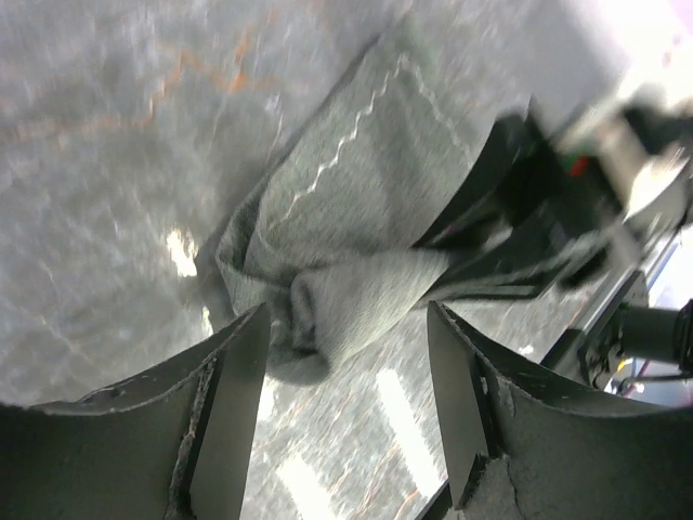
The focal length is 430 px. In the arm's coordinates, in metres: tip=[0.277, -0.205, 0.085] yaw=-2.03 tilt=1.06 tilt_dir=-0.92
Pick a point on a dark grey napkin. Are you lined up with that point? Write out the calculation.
Dark grey napkin: at (318, 241)
Spot straight below the gripper: (256, 302)
Error right in the image ≈ 0.038 m
Error up in the image ≈ 0.031 m
Image right, in the arm's axes = (cos(yaw), sin(yaw)) = (cos(-2.03), sin(-2.03)) = (-0.443, -0.896)
Image up, in the arm's axes = (-sin(yaw), cos(yaw)) = (0.896, -0.443)
Move = error right × image right + error up × image up = 0.038 × (-0.443, -0.896) + 0.031 × (0.896, -0.443) = (0.011, -0.048) m
New position = tip + move = (0.277, -0.205) + (0.011, -0.048) = (0.288, -0.253) m
Length of the move = √(0.011² + (-0.048)²) = 0.049 m
Lined up (within 0.02 m)? 0.049 ≥ 0.02, so no
